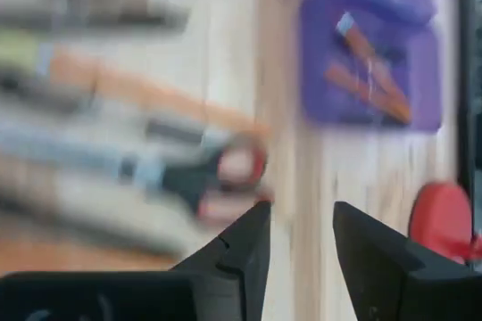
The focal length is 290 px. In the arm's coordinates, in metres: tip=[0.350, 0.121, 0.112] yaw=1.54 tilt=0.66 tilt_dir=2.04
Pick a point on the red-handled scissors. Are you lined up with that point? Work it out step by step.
Red-handled scissors: at (212, 174)
Where the gripper would land, going straight down: (193, 179)
Offset right in the picture ≈ 0.015 m
Offset up in the picture ≈ 0.003 m
Picture right, in the arm's axes = (cos(yaw), sin(yaw)) = (cos(1.54), sin(1.54)) = (0.031, 1.000)
Picture up, in the arm's axes = (-sin(yaw), cos(yaw)) = (-1.000, 0.031)
Move = offset right * picture right + offset up * picture up = 0.015 * (0.031, 1.000) + 0.003 * (-1.000, 0.031) = (-0.003, 0.015) m
Target = tip + move = (0.350, 0.121) + (-0.003, 0.015) = (0.347, 0.136) m
Distance to move = sqrt((-0.003)^2 + 0.015^2) = 0.015 m
Lined up (within 0.02 m)? 0.015 < 0.02, so yes
